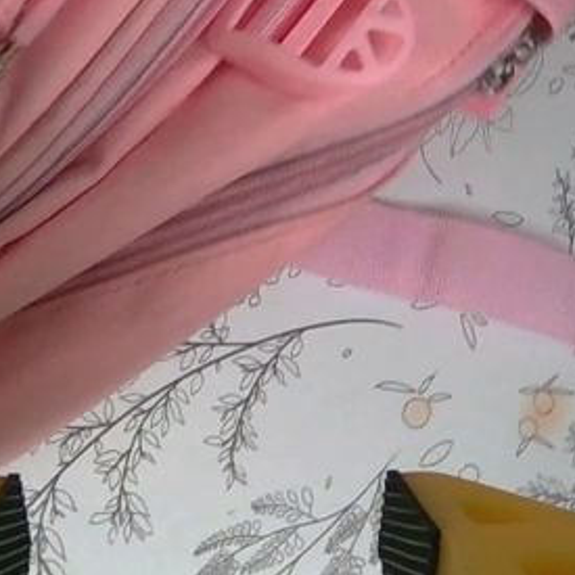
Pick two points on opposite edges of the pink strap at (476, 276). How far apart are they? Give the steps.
Physical size ≈ 2.6 cm
Edge pixels: (467, 309), (492, 227)
Apparent size = sqrt((492 - 467)^2 + (309 - 227)^2) = 86 px
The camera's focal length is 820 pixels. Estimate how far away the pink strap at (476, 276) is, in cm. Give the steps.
Depth = focal length * physical size / apparent size = 820 * 2.6 / 86 = 24.8 cm
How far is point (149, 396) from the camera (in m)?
0.21
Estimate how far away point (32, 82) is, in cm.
15.9
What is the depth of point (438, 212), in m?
0.23
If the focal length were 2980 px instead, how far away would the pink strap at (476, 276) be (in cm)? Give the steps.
Depth = focal length * physical size / apparent size = 2980 * 2.6 / 86 = 90.1 cm
